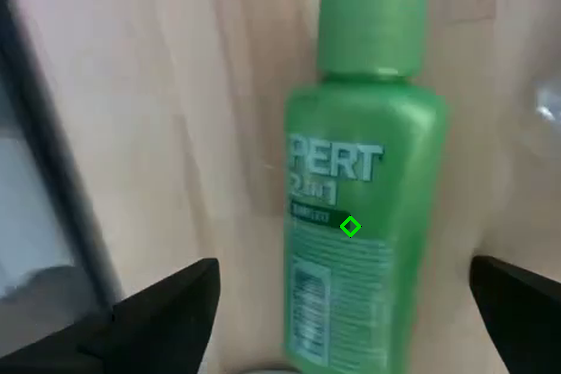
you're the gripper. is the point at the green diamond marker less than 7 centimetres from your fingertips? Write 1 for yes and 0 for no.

1

